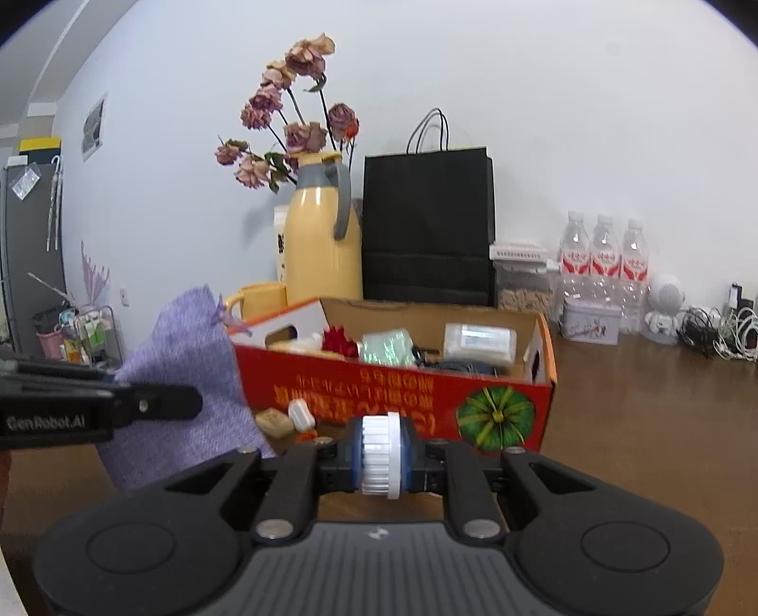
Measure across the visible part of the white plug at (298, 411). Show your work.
Real size ~ 3.1 cm
Opposite edges: (292, 400), (309, 431)
Size in pixels = sqrt((309 - 292)**2 + (431 - 400)**2) = 35 px
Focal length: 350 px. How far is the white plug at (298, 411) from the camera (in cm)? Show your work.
Distance = focal length * real size / size in pixels = 350 * 3.1 / 35 = 31.0 cm
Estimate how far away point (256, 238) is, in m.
0.934
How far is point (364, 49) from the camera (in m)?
0.645
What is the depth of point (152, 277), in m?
1.212
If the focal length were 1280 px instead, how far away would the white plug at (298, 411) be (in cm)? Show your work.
Distance = focal length * real size / size in pixels = 1280 * 3.1 / 35 = 113.4 cm
